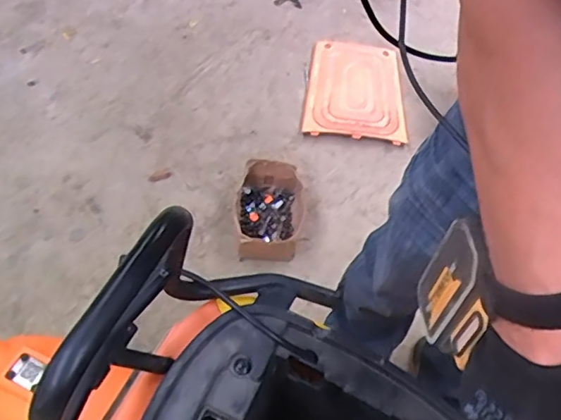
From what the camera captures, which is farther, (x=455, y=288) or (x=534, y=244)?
(x=455, y=288)

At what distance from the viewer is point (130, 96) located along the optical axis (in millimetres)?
1501

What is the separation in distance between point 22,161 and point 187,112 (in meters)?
0.439

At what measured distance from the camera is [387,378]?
1.753 ft

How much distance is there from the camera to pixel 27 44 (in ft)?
5.303

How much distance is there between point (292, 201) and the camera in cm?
133.4

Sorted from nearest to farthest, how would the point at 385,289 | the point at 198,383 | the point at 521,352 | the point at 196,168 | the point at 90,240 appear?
the point at 521,352 < the point at 198,383 < the point at 385,289 < the point at 90,240 < the point at 196,168

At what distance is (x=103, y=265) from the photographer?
1.221m

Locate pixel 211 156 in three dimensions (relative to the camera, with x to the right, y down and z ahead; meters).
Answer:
(-0.179, -0.140, 1.409)

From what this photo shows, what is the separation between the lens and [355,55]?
5.340 feet

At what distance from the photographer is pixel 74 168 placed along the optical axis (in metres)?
1.347

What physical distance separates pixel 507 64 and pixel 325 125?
117.4cm

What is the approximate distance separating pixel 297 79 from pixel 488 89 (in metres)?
1.337

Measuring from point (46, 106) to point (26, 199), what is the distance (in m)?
0.310

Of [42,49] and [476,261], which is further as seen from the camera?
[42,49]

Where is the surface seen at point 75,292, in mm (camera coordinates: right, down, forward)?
(-441, 178, 1165)

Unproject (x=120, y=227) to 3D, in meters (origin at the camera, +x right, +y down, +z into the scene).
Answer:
(-0.376, 0.042, 1.269)

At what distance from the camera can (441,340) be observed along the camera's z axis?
18.53 inches

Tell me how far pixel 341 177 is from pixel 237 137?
0.299 metres

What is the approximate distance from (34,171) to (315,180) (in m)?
0.694

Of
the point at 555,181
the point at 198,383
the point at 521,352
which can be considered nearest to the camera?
the point at 555,181

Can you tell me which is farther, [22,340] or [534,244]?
[22,340]

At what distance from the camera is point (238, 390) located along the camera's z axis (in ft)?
1.633
